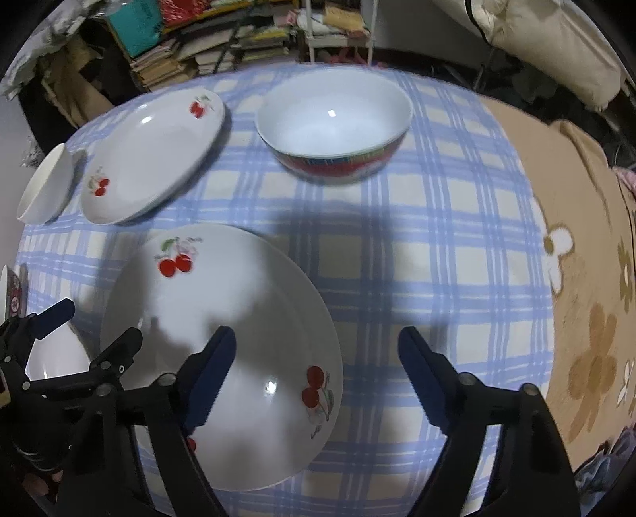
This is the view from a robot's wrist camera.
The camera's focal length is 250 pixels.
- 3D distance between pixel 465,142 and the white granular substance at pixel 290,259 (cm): not in frame
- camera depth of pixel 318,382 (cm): 13.5
